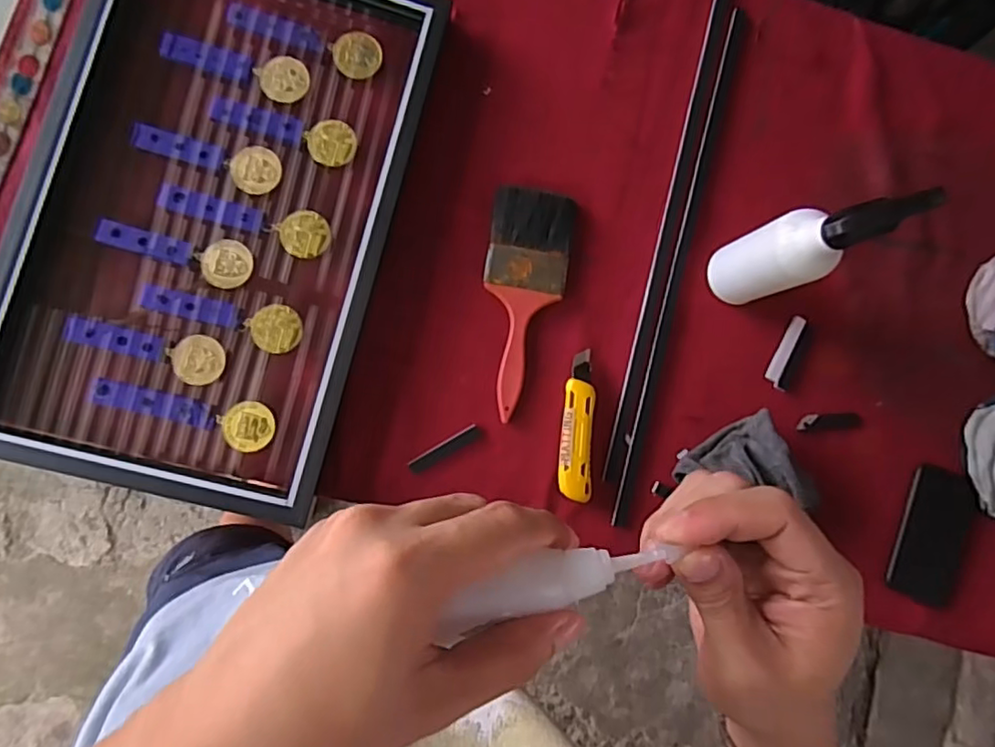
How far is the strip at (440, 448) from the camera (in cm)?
64.7
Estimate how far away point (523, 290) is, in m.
0.653
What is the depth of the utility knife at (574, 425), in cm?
65.2
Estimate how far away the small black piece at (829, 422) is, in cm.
70.2
